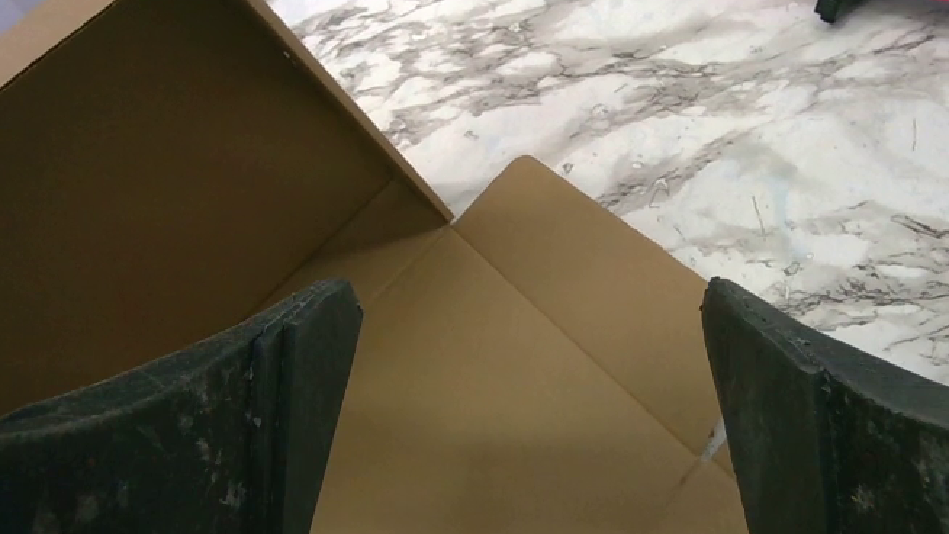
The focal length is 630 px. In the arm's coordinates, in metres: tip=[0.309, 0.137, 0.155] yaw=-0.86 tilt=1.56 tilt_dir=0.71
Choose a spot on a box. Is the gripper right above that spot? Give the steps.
Box: at (189, 182)
Going straight down, the gripper lands at: (658, 471)
Offset right in the picture ≈ -0.186 m
Offset up in the picture ≈ 0.120 m
Picture right, in the arm's axes = (cos(yaw), sin(yaw)) = (cos(-0.86), sin(-0.86)) = (0.652, -0.758)
Picture up, in the arm's axes = (-sin(yaw), cos(yaw)) = (0.758, 0.652)
Move = offset right * picture right + offset up * picture up = -0.186 * (0.652, -0.758) + 0.120 * (0.758, 0.652) = (-0.030, 0.219) m
Target = tip + move = (0.309, 0.137) + (-0.030, 0.219) = (0.279, 0.356) m
Distance to move = sqrt((-0.030)^2 + 0.219^2) = 0.221 m
Lined up (within 0.02 m)? 0.221 >= 0.02, so no
